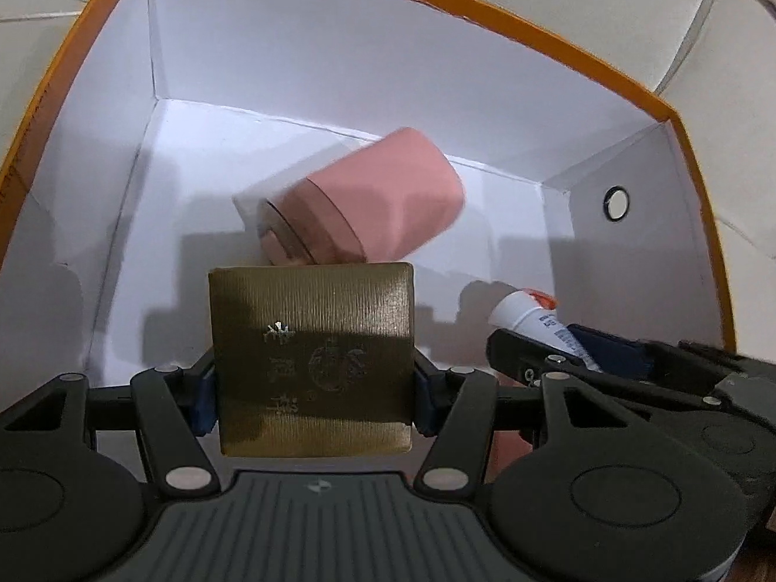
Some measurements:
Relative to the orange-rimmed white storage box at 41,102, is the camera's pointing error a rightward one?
Yes.

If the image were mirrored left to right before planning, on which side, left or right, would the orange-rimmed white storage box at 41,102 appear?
Right.

